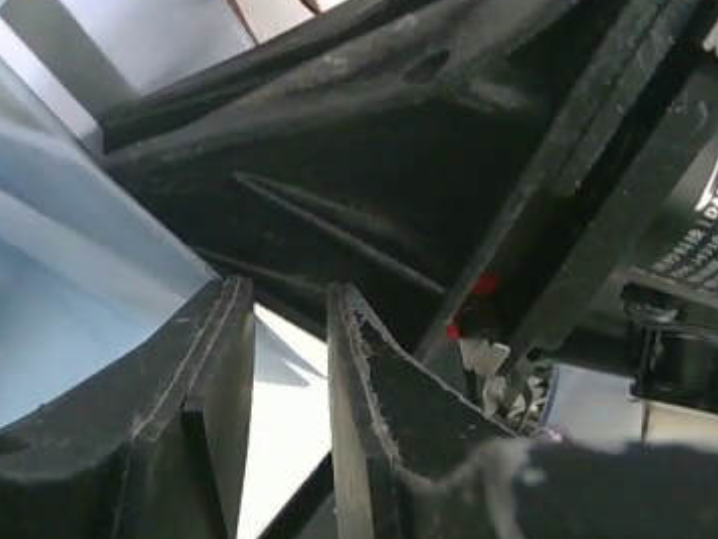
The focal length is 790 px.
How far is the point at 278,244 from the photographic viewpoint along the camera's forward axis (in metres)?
0.165

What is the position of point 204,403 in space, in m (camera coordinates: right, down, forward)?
(-0.019, 0.016, 0.096)

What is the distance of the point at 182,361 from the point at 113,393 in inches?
0.50

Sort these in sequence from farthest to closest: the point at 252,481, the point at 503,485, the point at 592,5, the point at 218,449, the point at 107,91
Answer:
the point at 252,481 → the point at 107,91 → the point at 592,5 → the point at 218,449 → the point at 503,485

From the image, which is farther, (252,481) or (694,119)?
(252,481)

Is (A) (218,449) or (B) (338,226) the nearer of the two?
(A) (218,449)

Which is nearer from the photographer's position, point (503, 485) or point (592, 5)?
point (503, 485)

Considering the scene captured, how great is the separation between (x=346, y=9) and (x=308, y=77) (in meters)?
0.031

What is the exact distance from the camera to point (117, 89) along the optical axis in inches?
7.46

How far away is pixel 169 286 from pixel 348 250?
4.2 cm

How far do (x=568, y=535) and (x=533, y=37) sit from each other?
0.375ft

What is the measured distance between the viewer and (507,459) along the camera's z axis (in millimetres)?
35

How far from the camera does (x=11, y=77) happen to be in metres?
0.162

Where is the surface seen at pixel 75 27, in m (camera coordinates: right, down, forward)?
(-0.066, -0.056, 0.176)

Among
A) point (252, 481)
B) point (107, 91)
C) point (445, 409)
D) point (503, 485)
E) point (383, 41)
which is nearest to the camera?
point (503, 485)

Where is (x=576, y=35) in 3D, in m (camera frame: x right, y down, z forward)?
(0.037, -0.040, 0.133)

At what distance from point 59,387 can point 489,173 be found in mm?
114

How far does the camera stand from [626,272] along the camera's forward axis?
0.172m

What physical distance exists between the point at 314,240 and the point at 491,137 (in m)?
0.043

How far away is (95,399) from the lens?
8.8cm

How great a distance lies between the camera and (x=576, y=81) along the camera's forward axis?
0.133m

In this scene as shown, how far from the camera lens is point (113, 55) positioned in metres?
0.187

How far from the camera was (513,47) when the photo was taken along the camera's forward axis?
13.0cm
